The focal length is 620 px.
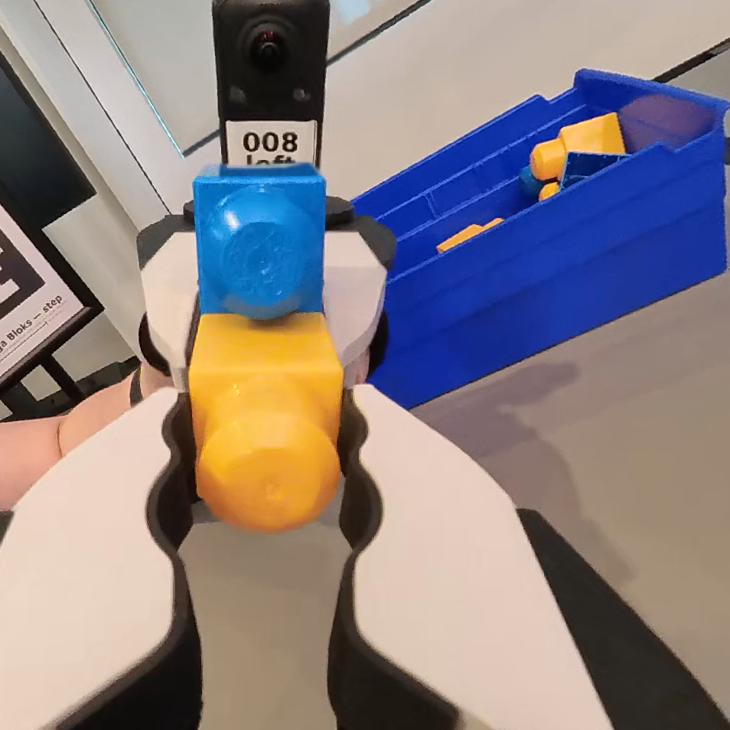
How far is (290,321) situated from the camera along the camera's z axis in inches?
5.66

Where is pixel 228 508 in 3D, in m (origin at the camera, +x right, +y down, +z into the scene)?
(-0.027, 0.028, 0.111)

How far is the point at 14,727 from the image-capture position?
0.179 feet

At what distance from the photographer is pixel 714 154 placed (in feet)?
1.267

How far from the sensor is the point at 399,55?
2.750 metres

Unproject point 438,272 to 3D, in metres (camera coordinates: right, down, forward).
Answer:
(0.037, -0.052, 0.398)

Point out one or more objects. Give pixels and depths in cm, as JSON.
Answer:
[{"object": "blue bin", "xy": [568, 242], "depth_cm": 40.3}]

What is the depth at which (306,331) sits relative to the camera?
0.139 metres

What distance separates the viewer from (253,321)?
142 millimetres

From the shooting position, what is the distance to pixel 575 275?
416 millimetres

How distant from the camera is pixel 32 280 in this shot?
927 mm
